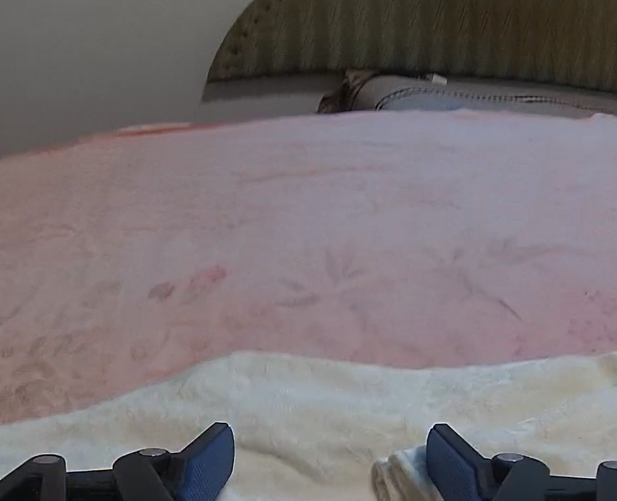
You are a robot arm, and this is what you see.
Is the spot at pixel column 244, row 294 at less than 20 inches from the camera? (yes/no) Answer: Yes.
The bed at column 340, row 245 from the spot at pixel column 84, row 63, distance? A rough figure will do. Answer: The spot at pixel column 84, row 63 lies at a distance from the bed at column 340, row 245 of about 55 inches.
Find the distance between the spot at pixel column 84, row 63 and the camera. A rough figure will do. Answer: The spot at pixel column 84, row 63 appears at a camera distance of 53 inches.
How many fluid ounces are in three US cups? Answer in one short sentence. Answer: Three US cups equal 24 US fluid ounces.
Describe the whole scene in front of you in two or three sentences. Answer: A large surface that looks like a bed is covered with faded pink fabric with faint floral marks, and a cream cloth lies across it in the foreground. Behind it are a greyish item with a stitched edge, a curved olive-brown striped panel like a headboard, and a plain grey wall. Two dark gripper fingers show at the bottom edge.
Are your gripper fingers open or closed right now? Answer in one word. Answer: Open
Is the bed at column 340, row 245 less than 8.7 inches out from the lens? (yes/no) Answer: No.
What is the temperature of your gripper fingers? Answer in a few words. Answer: Can't tell from the photo
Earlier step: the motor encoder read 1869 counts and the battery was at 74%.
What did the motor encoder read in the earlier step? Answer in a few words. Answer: 1869 counts
